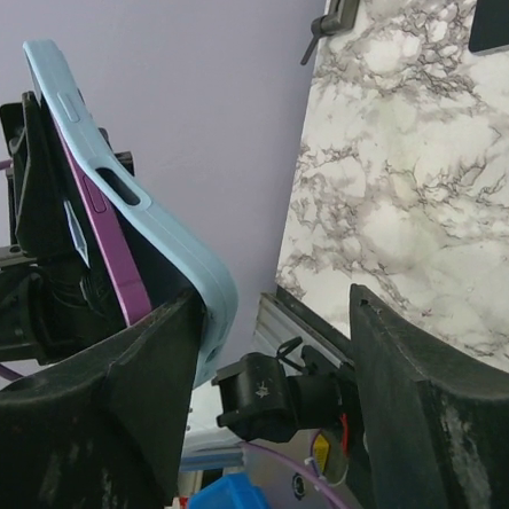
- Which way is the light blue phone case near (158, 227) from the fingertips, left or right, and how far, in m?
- I'd say 0.033 m left.
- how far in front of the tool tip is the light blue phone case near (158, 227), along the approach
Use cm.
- Still 0.6 cm.
